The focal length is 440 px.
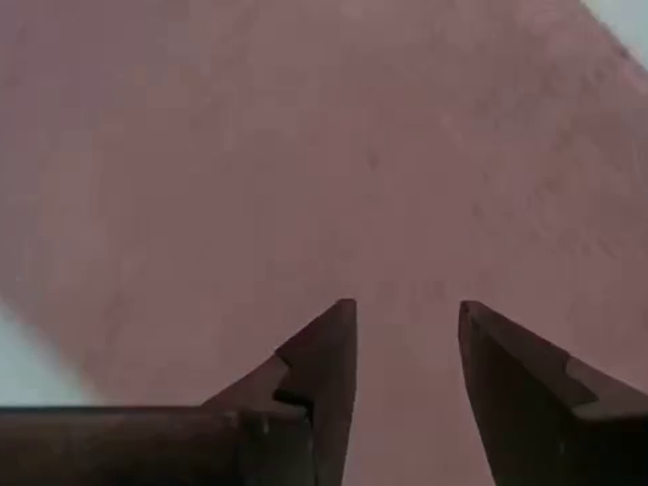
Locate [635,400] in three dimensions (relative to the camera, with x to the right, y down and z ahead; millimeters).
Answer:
(43, 22, 57)

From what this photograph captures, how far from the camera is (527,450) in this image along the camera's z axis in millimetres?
67

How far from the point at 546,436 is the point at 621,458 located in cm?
1.6

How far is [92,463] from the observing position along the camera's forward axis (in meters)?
0.036

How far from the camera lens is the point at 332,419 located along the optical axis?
0.237 ft

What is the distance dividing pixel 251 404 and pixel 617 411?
0.157ft

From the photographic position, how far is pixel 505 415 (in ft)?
0.244

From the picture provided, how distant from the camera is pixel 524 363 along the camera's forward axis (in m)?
0.068

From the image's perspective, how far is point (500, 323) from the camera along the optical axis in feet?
0.283

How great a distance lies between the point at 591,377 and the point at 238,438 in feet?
0.184

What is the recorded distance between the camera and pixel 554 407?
0.058 metres

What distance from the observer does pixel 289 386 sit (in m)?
0.063

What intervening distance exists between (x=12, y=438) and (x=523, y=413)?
66 millimetres

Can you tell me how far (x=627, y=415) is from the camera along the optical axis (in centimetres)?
5.2

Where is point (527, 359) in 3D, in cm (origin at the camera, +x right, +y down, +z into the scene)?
(3.4, 1.9, 6.9)

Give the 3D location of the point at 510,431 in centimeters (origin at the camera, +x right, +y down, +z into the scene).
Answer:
(3.2, 3.3, 7.2)
